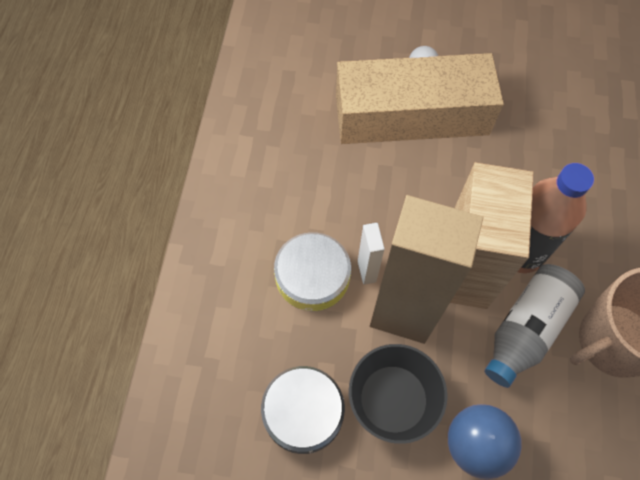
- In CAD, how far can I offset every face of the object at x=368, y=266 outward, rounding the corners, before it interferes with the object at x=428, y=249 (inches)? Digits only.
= 0.4
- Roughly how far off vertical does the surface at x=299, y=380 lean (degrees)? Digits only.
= 90
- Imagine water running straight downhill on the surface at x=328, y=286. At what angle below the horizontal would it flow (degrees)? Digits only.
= 0
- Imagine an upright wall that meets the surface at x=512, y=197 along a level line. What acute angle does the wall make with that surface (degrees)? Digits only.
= 90
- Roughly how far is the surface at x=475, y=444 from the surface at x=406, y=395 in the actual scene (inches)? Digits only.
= 3.9
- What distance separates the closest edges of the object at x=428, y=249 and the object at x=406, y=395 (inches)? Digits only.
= 0.8
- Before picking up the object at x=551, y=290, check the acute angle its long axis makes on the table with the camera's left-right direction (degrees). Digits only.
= 52
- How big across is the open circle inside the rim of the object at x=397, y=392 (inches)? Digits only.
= 3.7
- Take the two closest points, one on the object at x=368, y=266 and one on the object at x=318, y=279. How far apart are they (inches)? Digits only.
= 0.5
